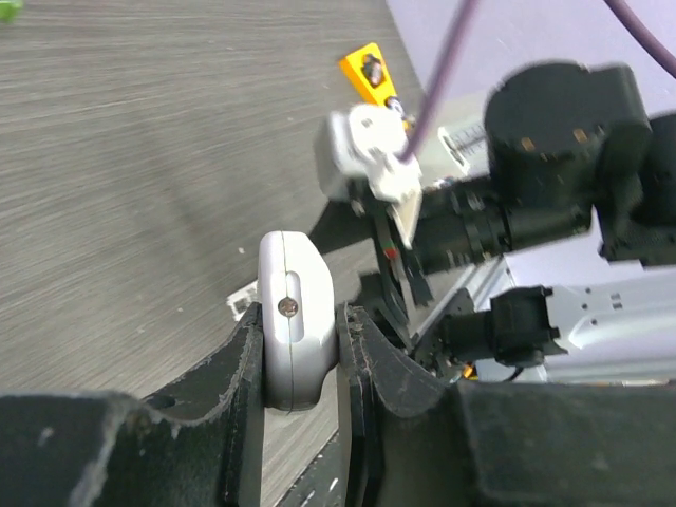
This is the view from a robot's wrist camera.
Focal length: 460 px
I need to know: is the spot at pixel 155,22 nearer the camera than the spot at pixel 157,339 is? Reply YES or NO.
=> NO
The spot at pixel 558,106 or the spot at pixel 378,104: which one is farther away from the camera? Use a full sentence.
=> Given the spot at pixel 558,106 and the spot at pixel 378,104, the farther one from the lens is the spot at pixel 378,104.
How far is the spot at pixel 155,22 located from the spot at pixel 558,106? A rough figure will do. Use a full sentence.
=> The spot at pixel 155,22 and the spot at pixel 558,106 sit about 332 mm from each other.
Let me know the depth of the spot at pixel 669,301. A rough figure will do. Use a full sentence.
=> Relative to the camera, the spot at pixel 669,301 sits at a depth of 447 mm.
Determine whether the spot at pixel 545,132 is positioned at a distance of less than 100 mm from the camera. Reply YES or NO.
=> NO
